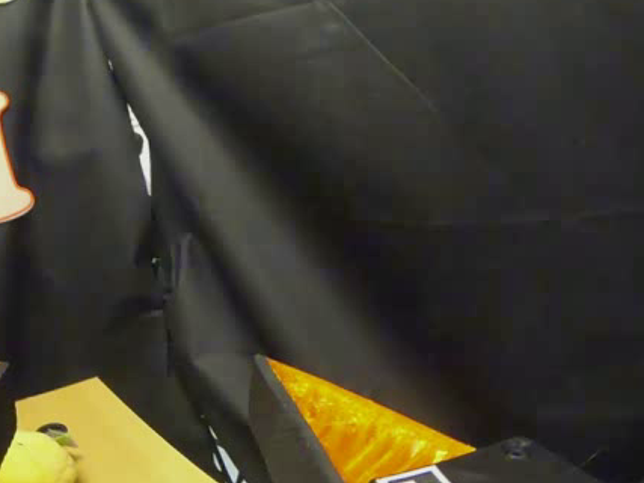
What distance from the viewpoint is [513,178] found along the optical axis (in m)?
0.582

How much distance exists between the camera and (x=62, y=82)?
2.859ft

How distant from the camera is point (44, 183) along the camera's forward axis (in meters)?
0.866

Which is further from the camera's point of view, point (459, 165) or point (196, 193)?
point (196, 193)

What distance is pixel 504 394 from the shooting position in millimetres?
671

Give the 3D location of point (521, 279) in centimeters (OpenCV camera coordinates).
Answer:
(27.7, 6.6, 61.7)

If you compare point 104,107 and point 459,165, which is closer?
point 459,165

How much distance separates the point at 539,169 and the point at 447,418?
1.460ft

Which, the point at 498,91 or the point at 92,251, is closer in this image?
the point at 498,91

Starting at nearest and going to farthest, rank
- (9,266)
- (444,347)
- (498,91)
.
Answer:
1. (498,91)
2. (444,347)
3. (9,266)

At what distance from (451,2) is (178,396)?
3.398ft

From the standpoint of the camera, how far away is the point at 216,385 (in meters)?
0.963

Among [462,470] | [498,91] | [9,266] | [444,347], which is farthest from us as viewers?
[9,266]

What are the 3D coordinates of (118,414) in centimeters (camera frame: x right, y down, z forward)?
(-32.2, 35.7, 74.4)

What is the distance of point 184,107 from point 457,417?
2.598 feet

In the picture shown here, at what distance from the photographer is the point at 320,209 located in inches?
29.72

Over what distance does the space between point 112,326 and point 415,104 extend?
817 mm

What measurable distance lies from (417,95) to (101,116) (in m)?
0.679

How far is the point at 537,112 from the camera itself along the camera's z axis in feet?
1.763

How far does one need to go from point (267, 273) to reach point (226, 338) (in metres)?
0.229

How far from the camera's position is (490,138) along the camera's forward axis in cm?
58.0

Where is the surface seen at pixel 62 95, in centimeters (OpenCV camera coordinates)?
(-54.5, -35.6, 87.2)

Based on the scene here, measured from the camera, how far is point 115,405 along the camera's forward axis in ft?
2.523
